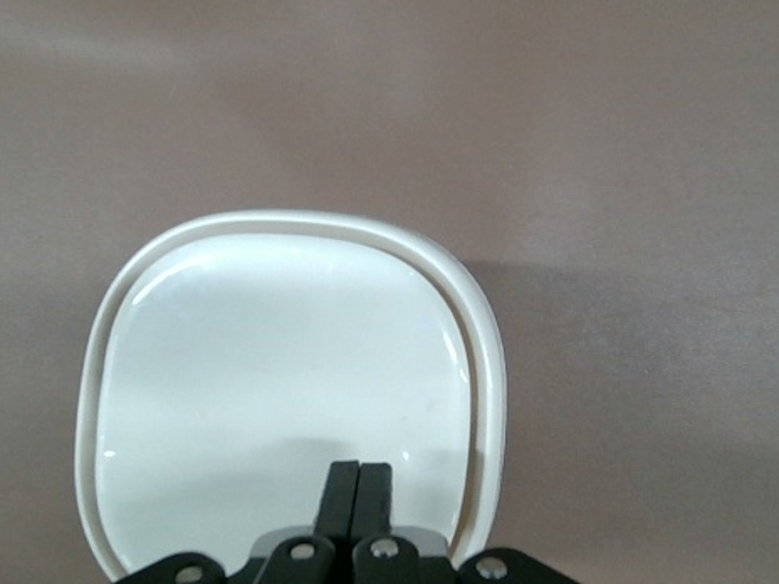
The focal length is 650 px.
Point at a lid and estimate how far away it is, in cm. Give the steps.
Position in the image: (267, 346)
Edges: (82, 400), (503, 377)
Size in the image = sqrt((503 - 82)^2 + (400 - 377)^2) = 422 px
Actual size ≈ 12.5 cm
Distance = focal length * actual size / size in the image = 650 * 12.5 / 422 = 19.3 cm
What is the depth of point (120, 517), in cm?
19.1
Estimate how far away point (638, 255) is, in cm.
30.8
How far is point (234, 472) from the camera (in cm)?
18.7
